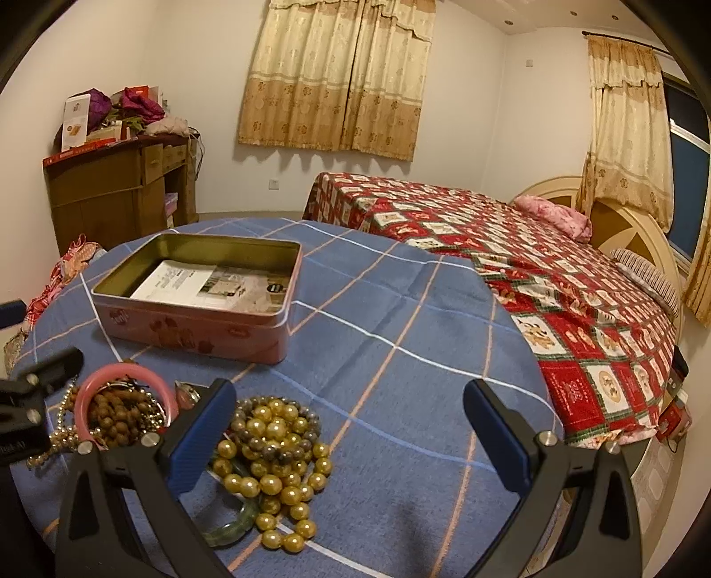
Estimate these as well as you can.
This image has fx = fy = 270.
camera to the blue checked tablecloth at column 401, row 319 distance pls
Answer: 294 mm from the camera.
Find out if point column 276, row 461 is farther than 170 mm from the camera
Answer: No.
Does point column 189, row 209 lie beyond 3000 mm of the camera?
Answer: No.
Need depth of point column 115, row 250 from the camera.
Answer: 314 mm, roughly.
Point column 327, row 280 and point column 278, row 205: which one is nearer to the camera?
Answer: Point column 327, row 280 is nearer the lens.
